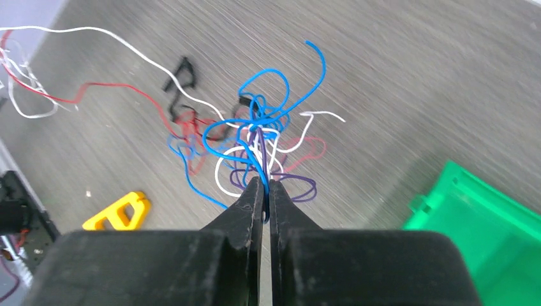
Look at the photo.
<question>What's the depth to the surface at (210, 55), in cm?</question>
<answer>42.6</answer>
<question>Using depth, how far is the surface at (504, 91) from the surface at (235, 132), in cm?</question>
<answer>32.7</answer>
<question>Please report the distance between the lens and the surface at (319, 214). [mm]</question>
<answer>356</answer>
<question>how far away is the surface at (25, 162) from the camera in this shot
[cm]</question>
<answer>55.3</answer>
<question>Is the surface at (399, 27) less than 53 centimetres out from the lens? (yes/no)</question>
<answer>yes</answer>
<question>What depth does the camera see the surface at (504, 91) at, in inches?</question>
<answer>11.8</answer>
